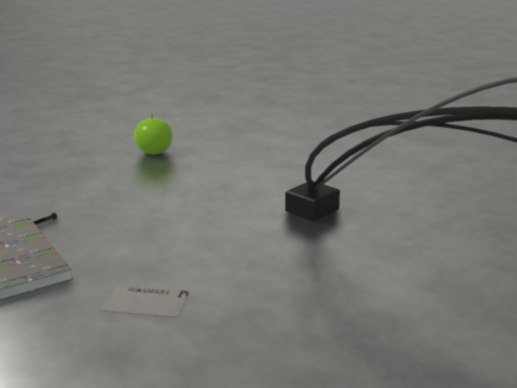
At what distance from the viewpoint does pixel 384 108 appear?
1.47m

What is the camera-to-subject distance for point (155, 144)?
3.911ft

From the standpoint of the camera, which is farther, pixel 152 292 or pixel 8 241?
pixel 8 241

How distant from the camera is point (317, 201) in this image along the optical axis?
955 mm

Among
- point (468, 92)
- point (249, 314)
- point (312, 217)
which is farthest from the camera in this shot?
point (312, 217)

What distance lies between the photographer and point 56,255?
854 millimetres

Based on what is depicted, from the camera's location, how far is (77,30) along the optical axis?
2.36m

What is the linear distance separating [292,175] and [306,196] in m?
0.17

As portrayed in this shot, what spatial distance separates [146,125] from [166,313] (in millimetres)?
507

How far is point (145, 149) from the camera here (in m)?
1.20

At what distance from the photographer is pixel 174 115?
4.726 ft

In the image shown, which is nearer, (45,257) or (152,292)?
(152,292)

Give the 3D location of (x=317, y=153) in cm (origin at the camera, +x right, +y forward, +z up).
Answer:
(7.4, 89.4, 5.2)

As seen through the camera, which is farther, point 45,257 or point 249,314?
point 45,257

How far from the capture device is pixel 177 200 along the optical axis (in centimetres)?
103.7

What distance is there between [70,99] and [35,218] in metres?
0.64

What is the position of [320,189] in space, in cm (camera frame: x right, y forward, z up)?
(8.7, 98.6, 0.6)

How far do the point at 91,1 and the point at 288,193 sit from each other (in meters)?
2.32

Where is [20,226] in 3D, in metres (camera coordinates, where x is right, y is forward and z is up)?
(-0.314, 0.928, -0.043)

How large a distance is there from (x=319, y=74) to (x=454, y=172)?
0.69 metres

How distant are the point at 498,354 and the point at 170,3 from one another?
8.211 feet

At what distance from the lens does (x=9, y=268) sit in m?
0.82

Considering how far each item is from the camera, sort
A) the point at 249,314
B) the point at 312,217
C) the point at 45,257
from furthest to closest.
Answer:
1. the point at 312,217
2. the point at 45,257
3. the point at 249,314
